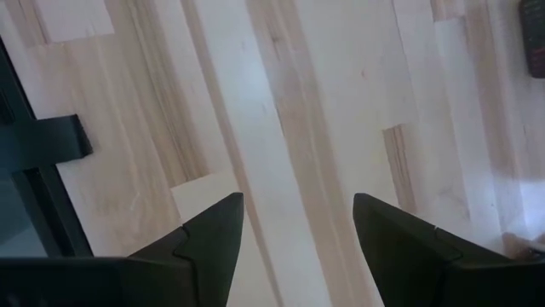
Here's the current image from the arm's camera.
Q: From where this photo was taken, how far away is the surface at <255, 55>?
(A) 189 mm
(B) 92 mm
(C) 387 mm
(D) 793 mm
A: (A) 189 mm
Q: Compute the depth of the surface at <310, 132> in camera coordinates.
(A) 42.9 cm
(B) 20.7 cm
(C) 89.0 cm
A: (B) 20.7 cm
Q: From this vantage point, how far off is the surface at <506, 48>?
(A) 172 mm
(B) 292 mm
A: (B) 292 mm
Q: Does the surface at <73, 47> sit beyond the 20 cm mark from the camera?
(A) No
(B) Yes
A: (A) No
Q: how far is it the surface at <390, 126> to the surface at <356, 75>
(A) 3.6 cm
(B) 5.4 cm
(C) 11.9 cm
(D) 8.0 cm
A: (B) 5.4 cm
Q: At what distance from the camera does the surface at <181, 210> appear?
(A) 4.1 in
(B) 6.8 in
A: (B) 6.8 in
